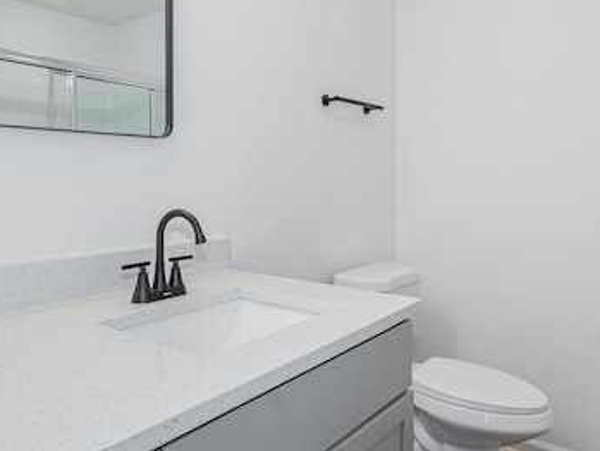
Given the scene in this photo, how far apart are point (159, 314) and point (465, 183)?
67.2 inches

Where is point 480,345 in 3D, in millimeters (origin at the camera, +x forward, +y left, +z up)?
(2448, -793, -525)

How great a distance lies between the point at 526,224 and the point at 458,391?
86 cm

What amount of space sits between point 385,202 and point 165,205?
4.46 ft

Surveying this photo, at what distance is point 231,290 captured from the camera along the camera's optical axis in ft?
4.46

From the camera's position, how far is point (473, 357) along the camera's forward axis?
97.2 inches

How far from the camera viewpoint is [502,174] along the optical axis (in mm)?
2343

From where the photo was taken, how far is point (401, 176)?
2588 mm

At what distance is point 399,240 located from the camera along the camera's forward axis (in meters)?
2.62

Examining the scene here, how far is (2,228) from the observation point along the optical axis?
1.05m

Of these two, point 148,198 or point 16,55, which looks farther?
point 148,198

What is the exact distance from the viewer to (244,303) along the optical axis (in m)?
1.37

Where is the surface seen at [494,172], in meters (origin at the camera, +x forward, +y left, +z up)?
(2.36, -0.85, 0.24)

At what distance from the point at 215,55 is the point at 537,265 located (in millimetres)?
1615

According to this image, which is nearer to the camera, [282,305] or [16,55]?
[16,55]

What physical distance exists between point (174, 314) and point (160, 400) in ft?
1.73

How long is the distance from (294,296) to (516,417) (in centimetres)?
91

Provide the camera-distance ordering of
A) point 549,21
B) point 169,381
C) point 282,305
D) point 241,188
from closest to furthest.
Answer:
point 169,381 → point 282,305 → point 241,188 → point 549,21

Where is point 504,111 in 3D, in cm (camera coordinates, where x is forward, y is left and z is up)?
(232, -88, 51)

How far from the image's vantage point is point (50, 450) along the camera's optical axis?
0.55m

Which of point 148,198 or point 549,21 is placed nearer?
point 148,198

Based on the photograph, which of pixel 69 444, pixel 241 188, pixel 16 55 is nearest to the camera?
pixel 69 444

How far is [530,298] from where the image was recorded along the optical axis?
2323 millimetres
